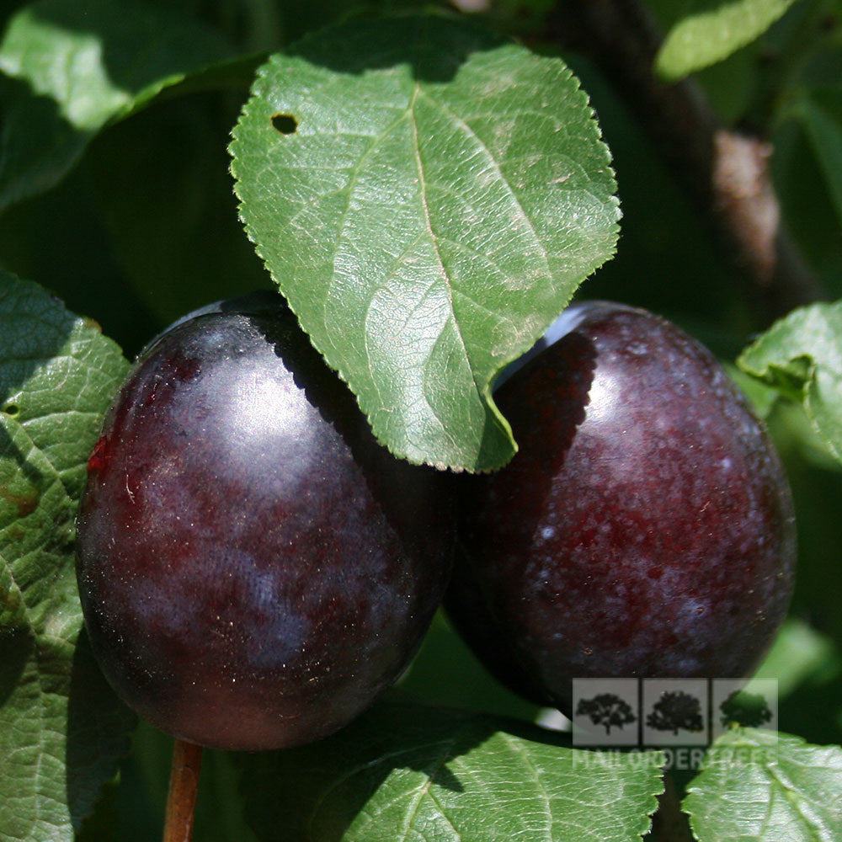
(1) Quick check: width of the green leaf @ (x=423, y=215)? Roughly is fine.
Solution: around 42 mm
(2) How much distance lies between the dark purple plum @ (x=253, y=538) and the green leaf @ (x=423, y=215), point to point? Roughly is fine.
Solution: around 43 mm
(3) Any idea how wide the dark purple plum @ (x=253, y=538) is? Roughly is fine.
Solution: around 41 mm
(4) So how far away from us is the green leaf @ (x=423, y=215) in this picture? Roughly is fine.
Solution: around 187 mm
